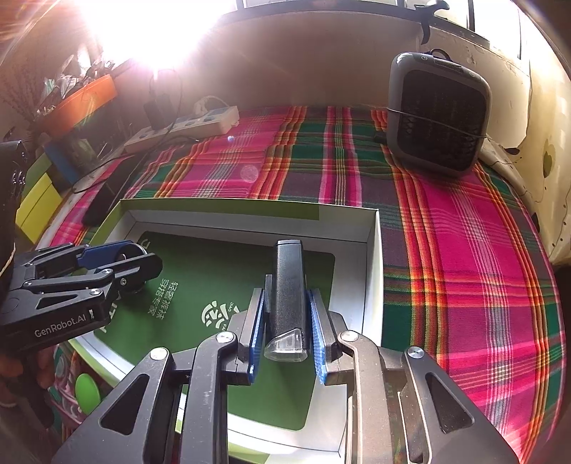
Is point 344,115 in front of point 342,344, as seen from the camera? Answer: no
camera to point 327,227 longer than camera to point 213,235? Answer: no
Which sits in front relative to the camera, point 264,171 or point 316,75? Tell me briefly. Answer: That's point 264,171.
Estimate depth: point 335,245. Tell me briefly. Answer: It's roughly 15.4 centimeters from the lens.
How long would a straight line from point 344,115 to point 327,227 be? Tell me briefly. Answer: My estimate is 26.7 centimeters.
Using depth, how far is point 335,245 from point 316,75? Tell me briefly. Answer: My estimate is 33.1 centimeters.
